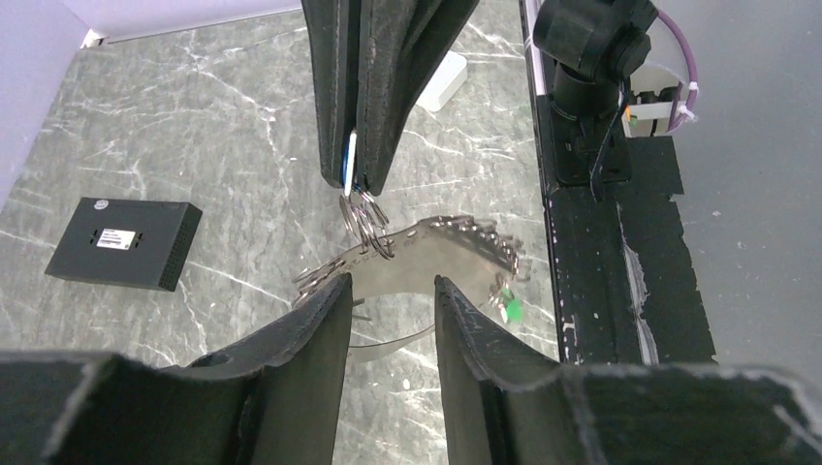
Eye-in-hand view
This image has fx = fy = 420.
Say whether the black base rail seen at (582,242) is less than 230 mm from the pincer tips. no
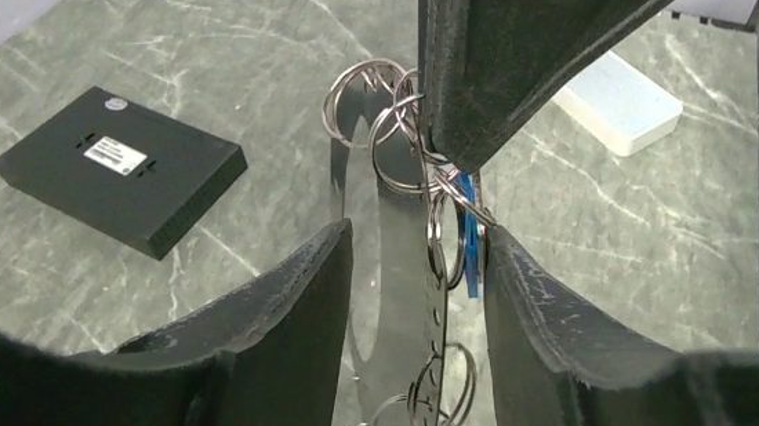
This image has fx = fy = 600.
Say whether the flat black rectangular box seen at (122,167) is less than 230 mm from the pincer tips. no
